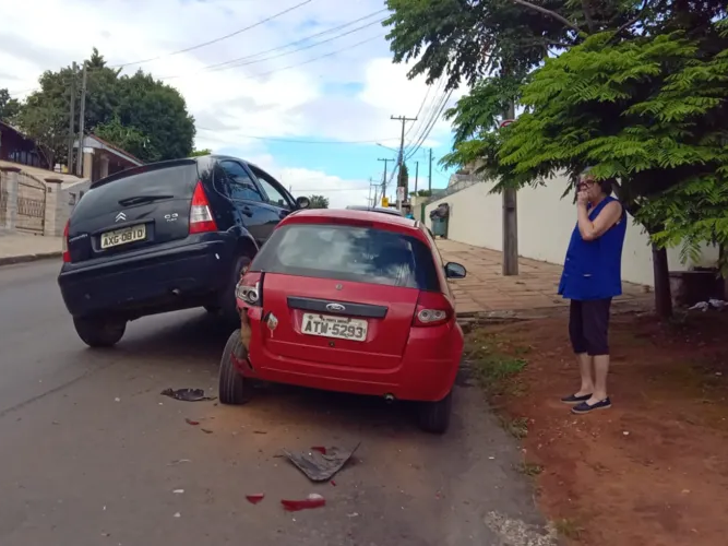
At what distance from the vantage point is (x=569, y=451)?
4537 millimetres

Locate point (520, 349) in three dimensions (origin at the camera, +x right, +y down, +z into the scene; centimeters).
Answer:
(148, 74, 701)

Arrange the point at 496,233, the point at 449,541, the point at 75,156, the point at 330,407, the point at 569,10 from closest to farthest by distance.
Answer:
the point at 449,541 < the point at 330,407 < the point at 569,10 < the point at 496,233 < the point at 75,156

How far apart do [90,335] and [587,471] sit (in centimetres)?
449

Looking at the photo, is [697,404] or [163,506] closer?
[163,506]

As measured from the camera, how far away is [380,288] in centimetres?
459

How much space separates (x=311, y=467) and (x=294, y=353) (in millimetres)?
772

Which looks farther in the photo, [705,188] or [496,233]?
[496,233]

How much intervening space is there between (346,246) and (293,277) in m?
0.47

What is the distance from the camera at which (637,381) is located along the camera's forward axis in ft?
18.6

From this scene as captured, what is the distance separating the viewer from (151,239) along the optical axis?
5908mm

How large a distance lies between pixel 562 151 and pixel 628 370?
1.90 m

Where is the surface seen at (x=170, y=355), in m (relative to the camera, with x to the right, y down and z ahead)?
(-1.83, 0.78, 6.61)

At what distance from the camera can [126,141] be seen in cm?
4291

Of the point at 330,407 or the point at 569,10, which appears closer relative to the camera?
the point at 330,407

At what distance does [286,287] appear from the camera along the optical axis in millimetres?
4648

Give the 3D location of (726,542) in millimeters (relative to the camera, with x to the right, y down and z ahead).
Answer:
(1599, 1196, 3342)

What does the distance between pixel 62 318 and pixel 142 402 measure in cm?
366

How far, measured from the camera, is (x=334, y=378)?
4.51 m

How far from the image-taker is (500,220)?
2385 centimetres

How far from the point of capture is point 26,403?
482 centimetres

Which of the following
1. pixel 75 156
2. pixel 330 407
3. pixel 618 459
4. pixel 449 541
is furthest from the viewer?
pixel 75 156

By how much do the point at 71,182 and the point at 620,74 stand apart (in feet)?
87.2
